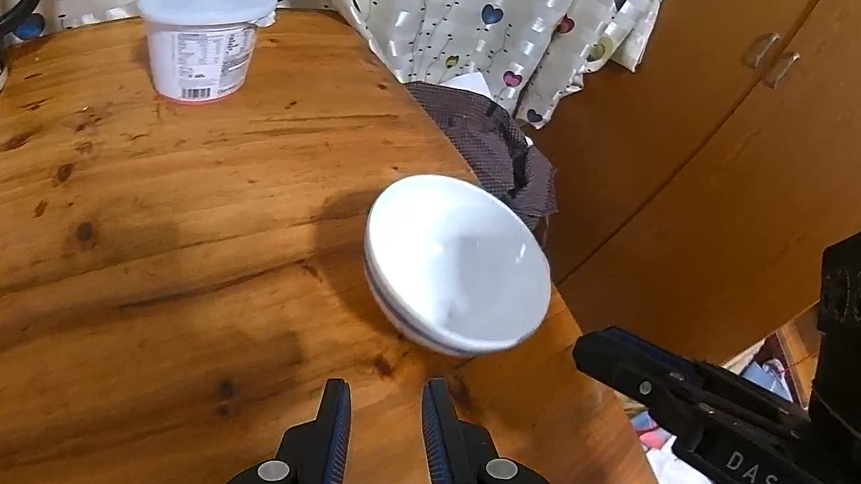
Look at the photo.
The z-distance from the camera to the white bowl @ (457, 272) is 10.0 inches.
To fit around the white bowl @ (457, 272), the fingers should spread 4.2 inches.
